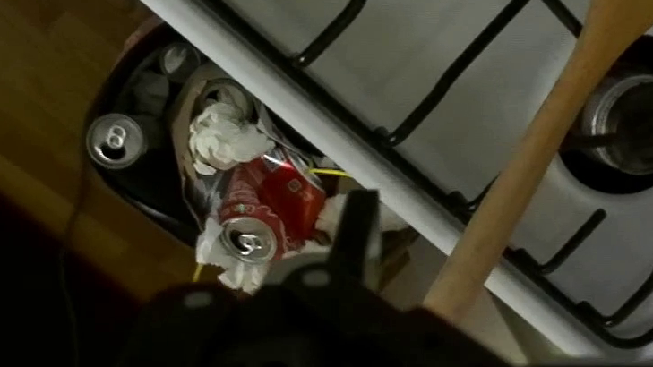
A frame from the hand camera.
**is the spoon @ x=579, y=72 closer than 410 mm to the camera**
yes

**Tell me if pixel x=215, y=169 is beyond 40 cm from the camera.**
yes

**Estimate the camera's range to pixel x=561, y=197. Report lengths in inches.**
15.4

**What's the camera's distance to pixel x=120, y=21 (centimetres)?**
129.0

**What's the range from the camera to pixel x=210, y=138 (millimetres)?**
619

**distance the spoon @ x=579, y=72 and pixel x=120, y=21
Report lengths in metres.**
1.137

